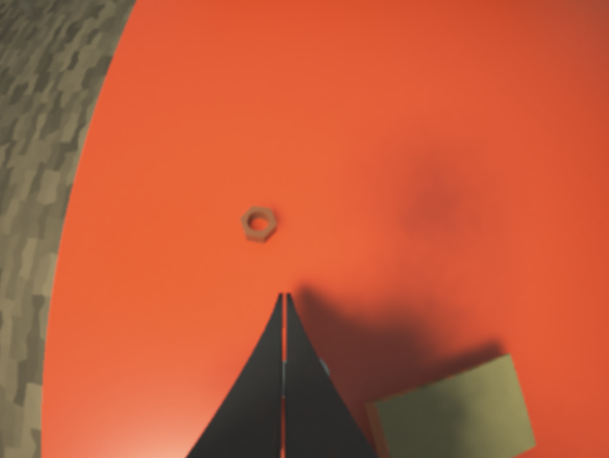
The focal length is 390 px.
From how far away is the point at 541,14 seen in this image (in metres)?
0.308

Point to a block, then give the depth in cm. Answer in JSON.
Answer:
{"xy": [451, 427], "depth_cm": 13.6}

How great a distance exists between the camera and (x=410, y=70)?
0.250m

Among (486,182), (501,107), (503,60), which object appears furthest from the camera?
(503,60)

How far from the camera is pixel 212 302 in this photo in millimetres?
177

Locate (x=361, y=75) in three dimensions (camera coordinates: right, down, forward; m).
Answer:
(0.039, -0.101, 0.245)

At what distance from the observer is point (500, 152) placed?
22.3 centimetres

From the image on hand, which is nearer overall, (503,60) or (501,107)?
(501,107)

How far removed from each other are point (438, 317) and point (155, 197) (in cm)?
15.8

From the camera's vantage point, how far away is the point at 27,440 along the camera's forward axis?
2.626 feet

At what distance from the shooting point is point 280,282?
0.601ft

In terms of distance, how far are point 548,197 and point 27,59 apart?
210.5cm

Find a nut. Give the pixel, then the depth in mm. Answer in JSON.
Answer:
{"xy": [253, 217], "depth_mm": 193}

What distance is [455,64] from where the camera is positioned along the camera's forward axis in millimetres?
257

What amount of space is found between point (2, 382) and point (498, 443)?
1275mm

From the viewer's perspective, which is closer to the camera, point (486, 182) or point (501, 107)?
point (486, 182)

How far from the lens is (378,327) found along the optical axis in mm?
176

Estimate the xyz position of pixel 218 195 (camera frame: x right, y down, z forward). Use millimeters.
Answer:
(-45, -17, 202)

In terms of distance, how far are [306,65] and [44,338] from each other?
111.1cm
